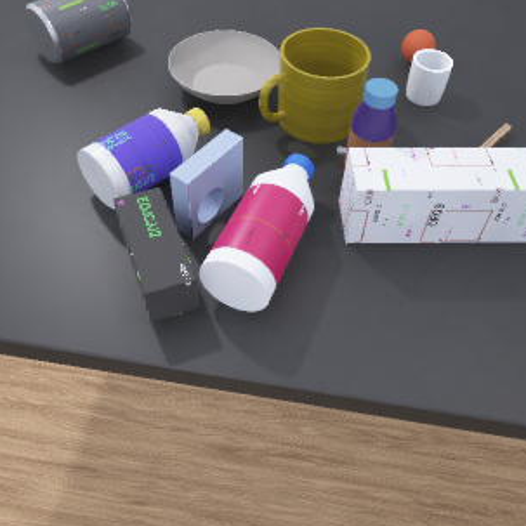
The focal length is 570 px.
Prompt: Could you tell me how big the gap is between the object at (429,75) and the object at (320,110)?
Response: 7.3 cm

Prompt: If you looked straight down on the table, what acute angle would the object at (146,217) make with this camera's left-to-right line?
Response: 68°

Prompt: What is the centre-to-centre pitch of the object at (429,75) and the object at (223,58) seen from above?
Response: 24.6 cm

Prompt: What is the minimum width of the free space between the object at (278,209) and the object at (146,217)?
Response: 0.5 cm

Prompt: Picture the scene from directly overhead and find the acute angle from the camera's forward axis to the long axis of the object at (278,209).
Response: 20°

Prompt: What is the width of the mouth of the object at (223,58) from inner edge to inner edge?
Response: 13.4 cm

